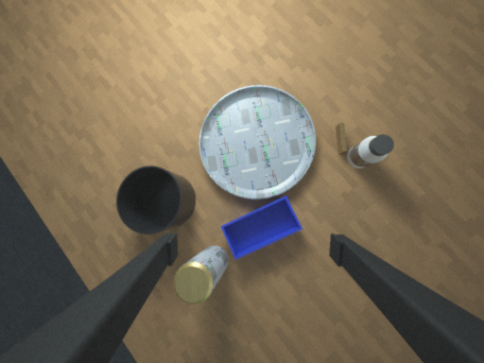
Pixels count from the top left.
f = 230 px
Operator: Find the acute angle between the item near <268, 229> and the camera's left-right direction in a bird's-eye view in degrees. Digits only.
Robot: 25
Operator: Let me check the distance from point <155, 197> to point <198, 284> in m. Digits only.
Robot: 0.214
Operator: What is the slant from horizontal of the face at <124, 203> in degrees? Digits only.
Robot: 89
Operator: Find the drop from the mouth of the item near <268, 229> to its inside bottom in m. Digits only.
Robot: 0.032
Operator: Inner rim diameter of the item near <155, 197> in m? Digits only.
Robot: 0.106
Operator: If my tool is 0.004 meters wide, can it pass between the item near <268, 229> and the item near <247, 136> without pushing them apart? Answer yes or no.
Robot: yes
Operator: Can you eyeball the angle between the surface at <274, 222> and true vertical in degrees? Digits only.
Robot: 90
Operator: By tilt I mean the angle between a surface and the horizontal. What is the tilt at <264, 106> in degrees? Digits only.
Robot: 0
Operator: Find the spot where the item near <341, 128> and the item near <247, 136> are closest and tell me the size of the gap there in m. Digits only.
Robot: 0.042
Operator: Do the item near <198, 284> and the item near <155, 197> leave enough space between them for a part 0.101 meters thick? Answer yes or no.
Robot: no
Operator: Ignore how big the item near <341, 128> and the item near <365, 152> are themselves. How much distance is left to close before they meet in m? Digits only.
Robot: 0.007
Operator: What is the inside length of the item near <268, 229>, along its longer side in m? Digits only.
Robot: 0.118
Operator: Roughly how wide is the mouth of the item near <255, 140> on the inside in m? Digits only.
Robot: 0.213
